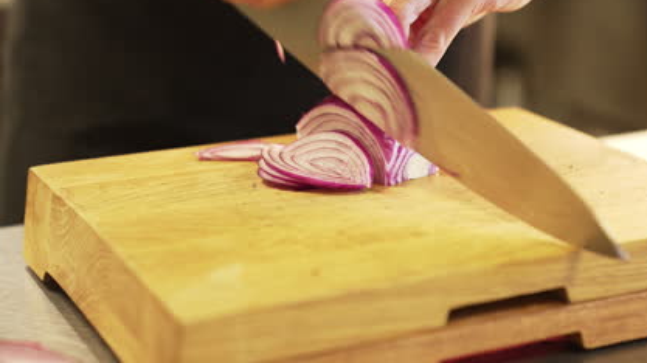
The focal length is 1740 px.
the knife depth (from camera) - 0.854 m
